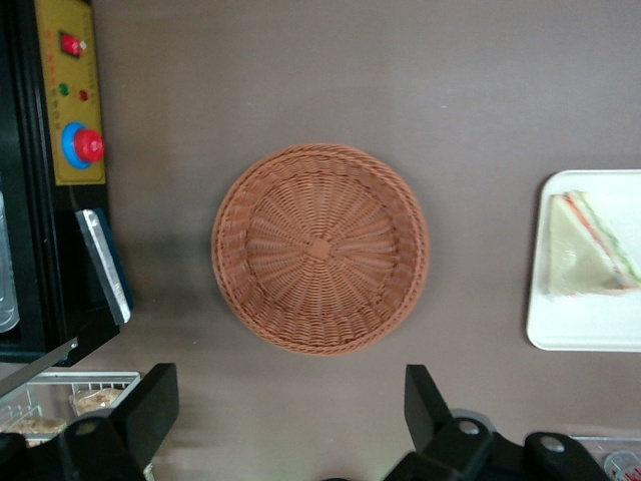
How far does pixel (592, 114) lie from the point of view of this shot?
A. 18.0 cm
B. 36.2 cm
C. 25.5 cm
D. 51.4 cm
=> D
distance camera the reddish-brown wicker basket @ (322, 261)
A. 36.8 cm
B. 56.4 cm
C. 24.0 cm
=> B
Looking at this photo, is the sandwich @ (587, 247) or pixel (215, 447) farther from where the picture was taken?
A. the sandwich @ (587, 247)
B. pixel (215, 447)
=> B
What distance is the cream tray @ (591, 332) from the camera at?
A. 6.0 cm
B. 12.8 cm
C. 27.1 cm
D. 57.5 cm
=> D
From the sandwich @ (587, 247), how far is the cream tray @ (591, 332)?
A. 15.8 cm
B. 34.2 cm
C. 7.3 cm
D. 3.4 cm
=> A
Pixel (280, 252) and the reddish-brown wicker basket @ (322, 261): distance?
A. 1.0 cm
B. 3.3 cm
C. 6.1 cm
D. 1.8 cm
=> C
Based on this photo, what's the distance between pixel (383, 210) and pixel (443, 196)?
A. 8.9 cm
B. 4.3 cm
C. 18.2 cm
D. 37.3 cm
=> A
